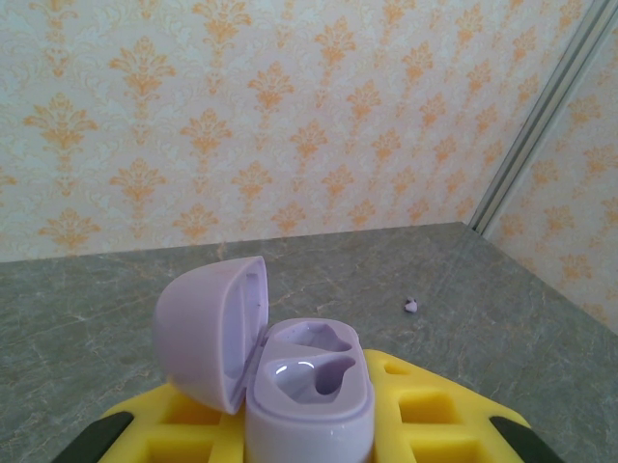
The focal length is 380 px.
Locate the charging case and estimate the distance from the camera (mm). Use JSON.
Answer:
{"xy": [309, 395], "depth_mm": 69}

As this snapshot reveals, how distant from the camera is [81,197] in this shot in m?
0.414

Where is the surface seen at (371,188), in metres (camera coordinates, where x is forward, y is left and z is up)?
(0.633, -0.111, 0.073)

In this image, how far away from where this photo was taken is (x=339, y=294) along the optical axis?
1.674 feet

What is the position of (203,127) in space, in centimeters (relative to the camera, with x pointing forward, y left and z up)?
(43.7, 11.7, 12.1)

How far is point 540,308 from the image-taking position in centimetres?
61.1

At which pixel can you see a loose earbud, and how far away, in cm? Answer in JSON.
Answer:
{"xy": [410, 307], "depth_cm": 51.6}

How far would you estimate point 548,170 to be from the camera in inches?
28.66

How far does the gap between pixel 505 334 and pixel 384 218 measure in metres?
0.272

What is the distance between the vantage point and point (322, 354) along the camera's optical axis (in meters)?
0.074

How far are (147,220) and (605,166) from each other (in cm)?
74.6

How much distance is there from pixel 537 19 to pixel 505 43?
6.4 centimetres

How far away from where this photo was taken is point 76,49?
34.0cm

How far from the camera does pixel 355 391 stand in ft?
0.202

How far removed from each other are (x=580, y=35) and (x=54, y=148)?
2.668ft

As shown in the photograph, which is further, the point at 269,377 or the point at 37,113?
the point at 37,113

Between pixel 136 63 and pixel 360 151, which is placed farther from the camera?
pixel 360 151

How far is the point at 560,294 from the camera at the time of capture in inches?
26.20

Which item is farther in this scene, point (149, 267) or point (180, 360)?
point (149, 267)
